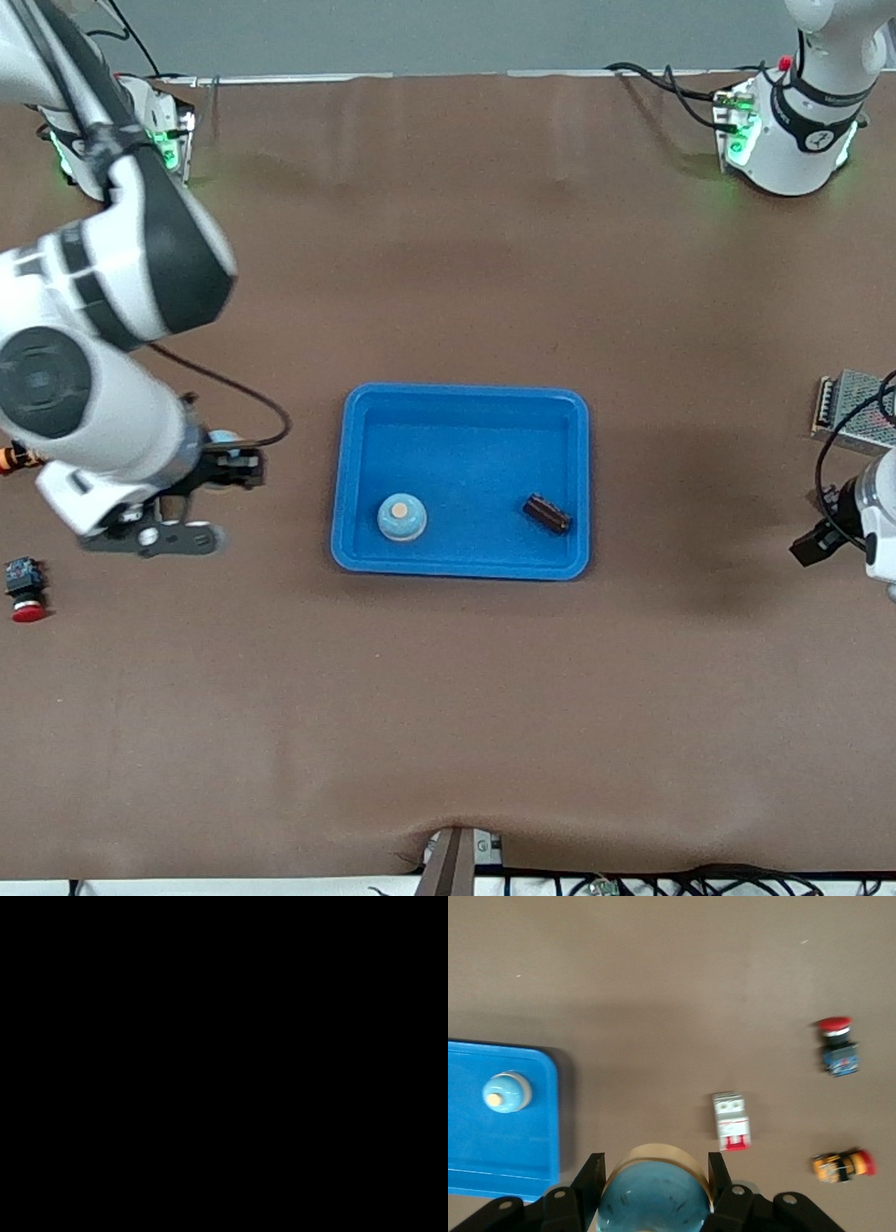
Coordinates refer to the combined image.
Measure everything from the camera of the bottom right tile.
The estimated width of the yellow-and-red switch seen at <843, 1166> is 0.041 m.
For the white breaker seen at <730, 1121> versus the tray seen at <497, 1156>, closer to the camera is the white breaker.
